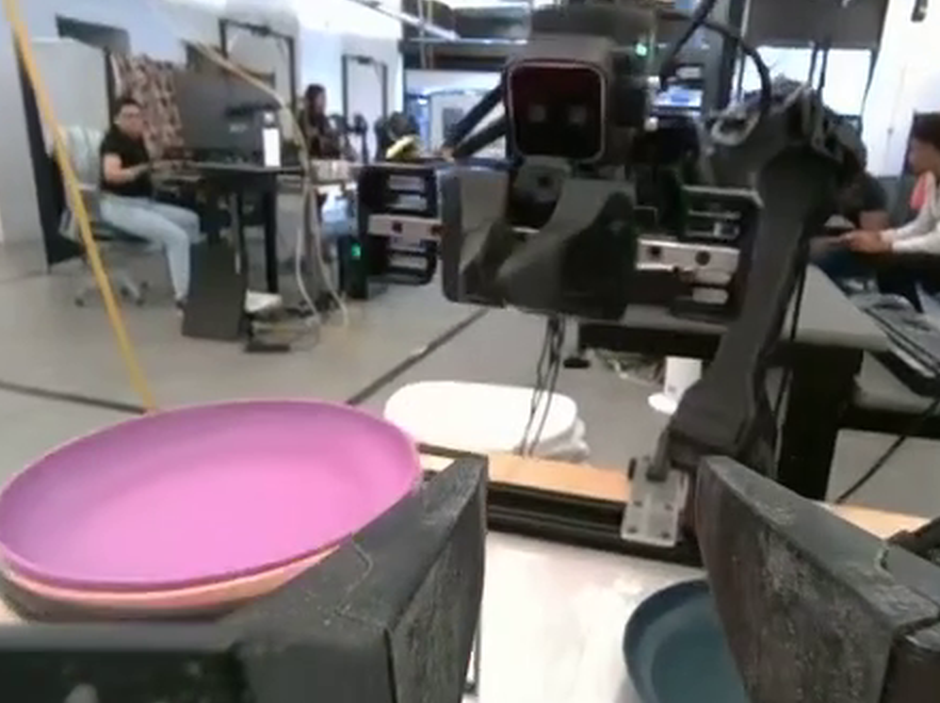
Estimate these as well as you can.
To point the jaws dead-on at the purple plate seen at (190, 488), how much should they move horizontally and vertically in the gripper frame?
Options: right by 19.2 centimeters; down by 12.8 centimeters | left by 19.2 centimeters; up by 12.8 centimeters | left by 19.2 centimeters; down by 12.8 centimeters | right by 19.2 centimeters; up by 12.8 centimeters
left by 19.2 centimeters; down by 12.8 centimeters
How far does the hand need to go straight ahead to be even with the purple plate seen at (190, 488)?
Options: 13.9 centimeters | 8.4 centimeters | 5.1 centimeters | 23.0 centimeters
23.0 centimeters
